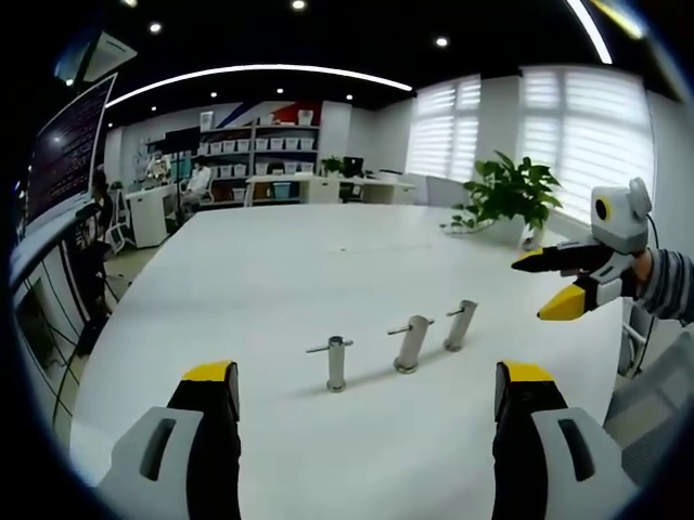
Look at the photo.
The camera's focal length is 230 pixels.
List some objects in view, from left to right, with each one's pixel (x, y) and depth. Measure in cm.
1. white storage bin: [229, 145], 385.0 cm
2. white storage bin: [239, 169], 412.6 cm
3. white storage bin: [261, 168], 429.8 cm
4. white storage bin: [262, 143], 411.0 cm
5. white storage bin: [291, 143], 433.7 cm
6. white storage bin: [305, 117], 423.6 cm
7. white storage bin: [305, 167], 462.5 cm
8. green potted plant: [332, 166], 316.3 cm
9. black computer monitor: [352, 166], 355.0 cm
10. white desk: [367, 342], 26.5 cm
11. white window blind: [442, 143], 320.7 cm
12. green potted plant: [508, 197], 69.1 cm

